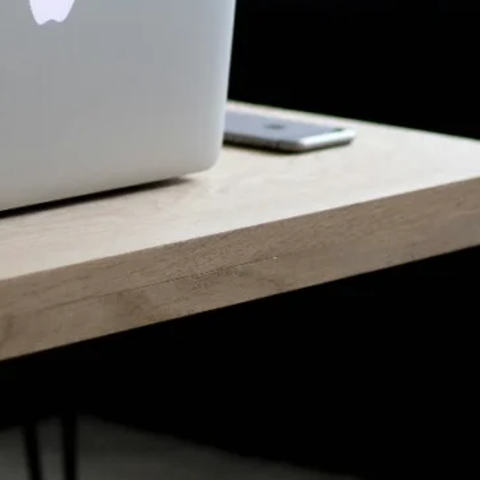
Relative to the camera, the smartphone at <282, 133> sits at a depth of 5.4 feet.
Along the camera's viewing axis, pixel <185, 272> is 4.6 feet out.
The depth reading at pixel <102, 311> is 4.5 feet.
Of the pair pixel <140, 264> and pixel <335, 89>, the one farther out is pixel <335, 89>.
